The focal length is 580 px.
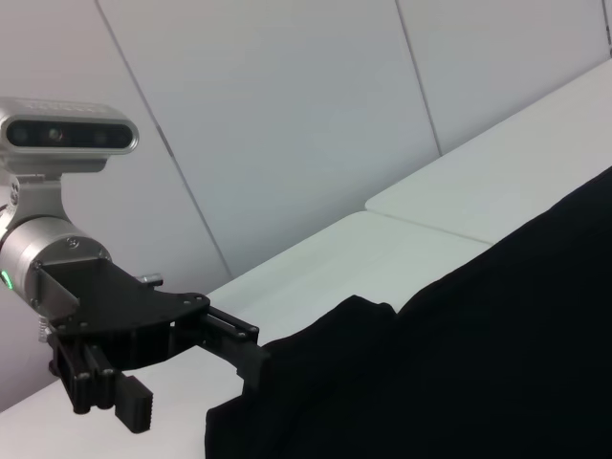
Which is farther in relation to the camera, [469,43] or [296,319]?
[469,43]

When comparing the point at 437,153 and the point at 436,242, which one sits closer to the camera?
the point at 436,242

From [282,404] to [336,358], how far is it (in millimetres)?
66

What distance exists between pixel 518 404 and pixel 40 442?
18.89 inches

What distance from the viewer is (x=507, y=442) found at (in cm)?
37.7

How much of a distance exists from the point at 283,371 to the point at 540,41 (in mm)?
735

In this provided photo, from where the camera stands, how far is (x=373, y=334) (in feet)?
1.774

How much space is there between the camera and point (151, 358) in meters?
0.342

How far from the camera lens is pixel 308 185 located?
87.2cm

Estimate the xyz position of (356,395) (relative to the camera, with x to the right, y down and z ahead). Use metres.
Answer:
(0.037, 0.134, 0.474)

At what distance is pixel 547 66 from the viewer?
0.983 m

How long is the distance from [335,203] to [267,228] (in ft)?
0.375

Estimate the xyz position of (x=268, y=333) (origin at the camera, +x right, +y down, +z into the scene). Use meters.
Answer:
(-0.047, 0.111, 0.630)

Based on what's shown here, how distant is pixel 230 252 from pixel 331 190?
0.591 feet

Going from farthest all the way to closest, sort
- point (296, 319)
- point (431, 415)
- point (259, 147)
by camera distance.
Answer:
point (259, 147) > point (296, 319) > point (431, 415)

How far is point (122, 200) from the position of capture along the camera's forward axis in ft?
2.552

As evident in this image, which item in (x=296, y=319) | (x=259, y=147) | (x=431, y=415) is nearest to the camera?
(x=431, y=415)

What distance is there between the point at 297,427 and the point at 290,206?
449 mm

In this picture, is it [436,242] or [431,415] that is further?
[436,242]

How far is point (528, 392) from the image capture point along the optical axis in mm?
409

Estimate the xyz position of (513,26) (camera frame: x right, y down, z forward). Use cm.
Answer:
(32.4, -32.8, 93.6)

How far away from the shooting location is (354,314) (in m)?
0.583

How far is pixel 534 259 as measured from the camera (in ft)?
1.805
